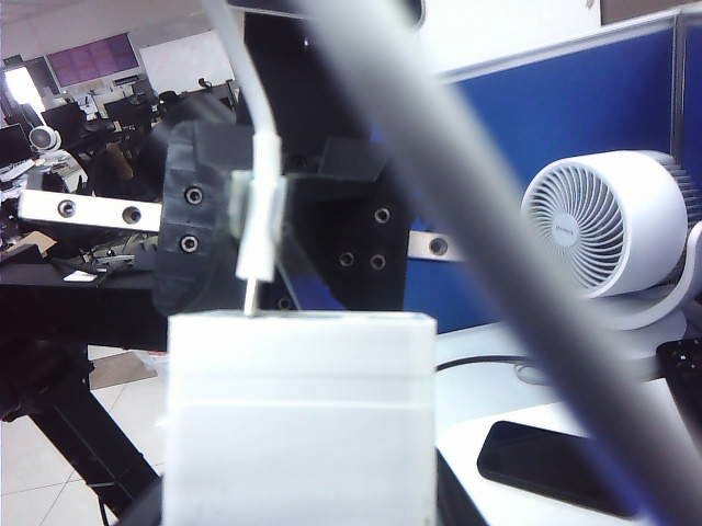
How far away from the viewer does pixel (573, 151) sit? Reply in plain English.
78.8 centimeters from the camera.

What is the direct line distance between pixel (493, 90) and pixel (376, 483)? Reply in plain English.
Approximately 76.5 centimeters.

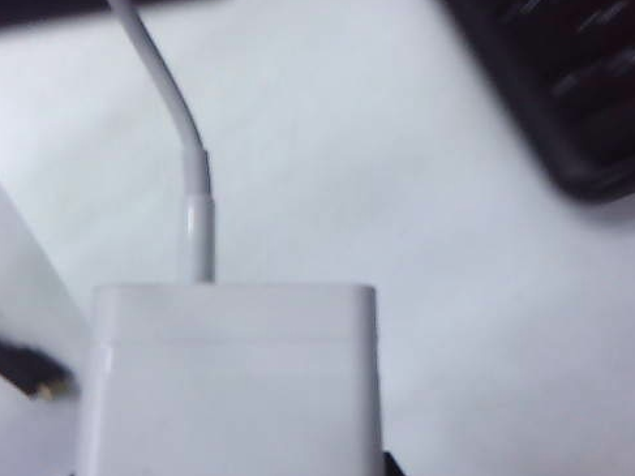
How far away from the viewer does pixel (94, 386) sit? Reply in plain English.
7.8 centimeters from the camera.

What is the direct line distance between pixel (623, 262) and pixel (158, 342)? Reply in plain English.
Approximately 18.7 centimeters.

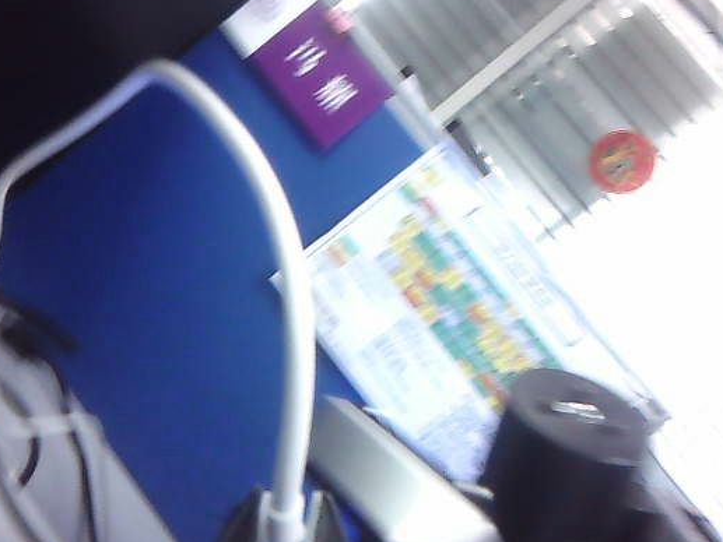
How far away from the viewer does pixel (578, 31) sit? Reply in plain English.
182.6 centimeters from the camera.

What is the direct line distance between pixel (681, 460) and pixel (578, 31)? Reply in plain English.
Approximately 122.0 centimeters.

